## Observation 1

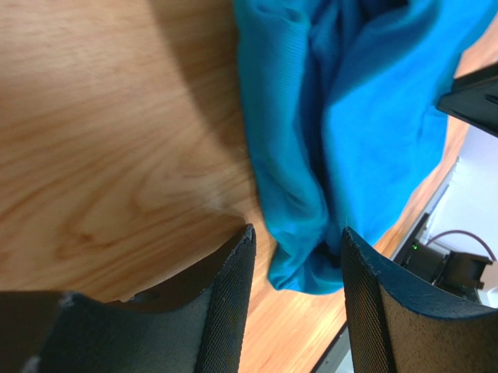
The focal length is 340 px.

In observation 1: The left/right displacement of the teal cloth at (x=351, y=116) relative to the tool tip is 2.2 centimetres right.
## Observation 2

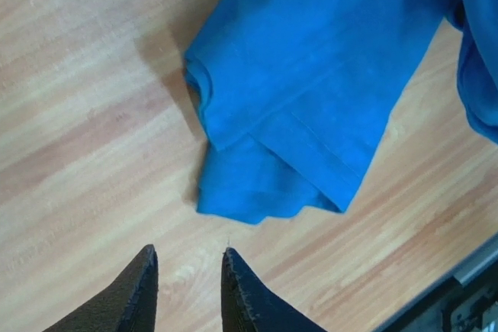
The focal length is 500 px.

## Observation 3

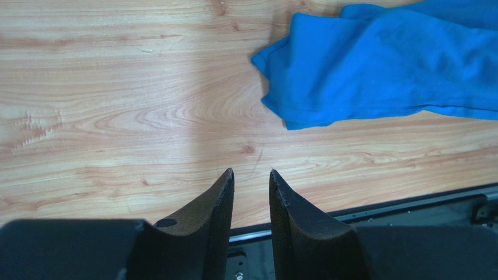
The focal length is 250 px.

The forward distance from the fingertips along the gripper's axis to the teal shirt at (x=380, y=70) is 17.1 centimetres.
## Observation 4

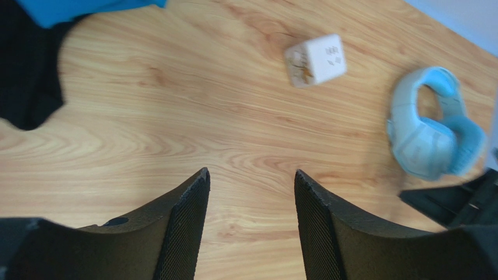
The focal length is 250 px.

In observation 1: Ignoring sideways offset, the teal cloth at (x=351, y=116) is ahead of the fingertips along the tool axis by 3.0 centimetres.
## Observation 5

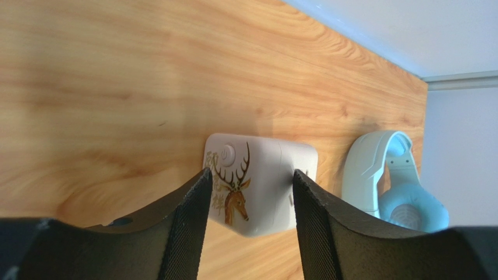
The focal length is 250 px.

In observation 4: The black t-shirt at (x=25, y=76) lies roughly 23.0 centimetres from the fingertips.
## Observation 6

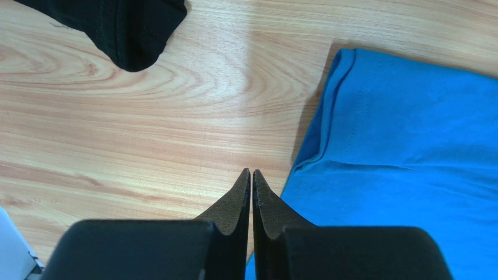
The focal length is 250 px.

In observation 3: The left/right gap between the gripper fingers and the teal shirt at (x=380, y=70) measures 14.7 centimetres right.
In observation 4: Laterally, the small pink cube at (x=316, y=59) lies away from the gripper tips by 8.0 centimetres right.
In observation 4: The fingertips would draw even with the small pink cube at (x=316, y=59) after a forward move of 20.7 centimetres.
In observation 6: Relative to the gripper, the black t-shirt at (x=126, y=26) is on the left.
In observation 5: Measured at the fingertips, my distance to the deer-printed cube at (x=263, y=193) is 1.9 centimetres.
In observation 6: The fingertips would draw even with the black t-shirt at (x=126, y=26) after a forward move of 3.9 centimetres.
